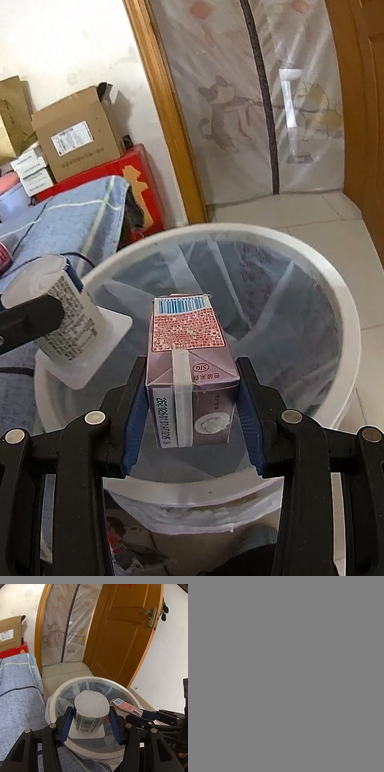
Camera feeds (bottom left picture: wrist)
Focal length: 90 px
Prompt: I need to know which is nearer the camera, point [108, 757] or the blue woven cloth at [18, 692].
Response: Point [108, 757], it seems.

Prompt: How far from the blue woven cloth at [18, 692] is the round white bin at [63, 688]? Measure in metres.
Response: They're about 0.12 metres apart.

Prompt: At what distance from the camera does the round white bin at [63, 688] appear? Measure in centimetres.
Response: The depth is 22 centimetres.

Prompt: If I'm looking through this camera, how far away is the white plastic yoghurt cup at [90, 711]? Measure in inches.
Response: About 4 inches.

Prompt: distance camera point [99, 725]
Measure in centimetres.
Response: Depth: 11 centimetres.

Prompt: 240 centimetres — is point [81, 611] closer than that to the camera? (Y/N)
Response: Y.

